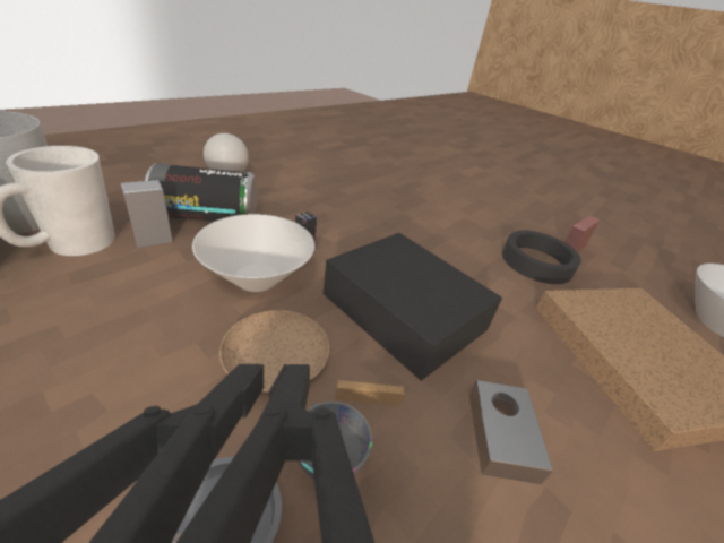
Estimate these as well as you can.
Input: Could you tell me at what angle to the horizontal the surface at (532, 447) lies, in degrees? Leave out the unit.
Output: 0
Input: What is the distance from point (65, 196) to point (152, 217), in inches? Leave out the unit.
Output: 3.1
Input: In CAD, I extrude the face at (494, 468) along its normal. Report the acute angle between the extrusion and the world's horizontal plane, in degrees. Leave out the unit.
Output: 0
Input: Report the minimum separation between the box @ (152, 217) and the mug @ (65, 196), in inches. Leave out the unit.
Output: 0.6
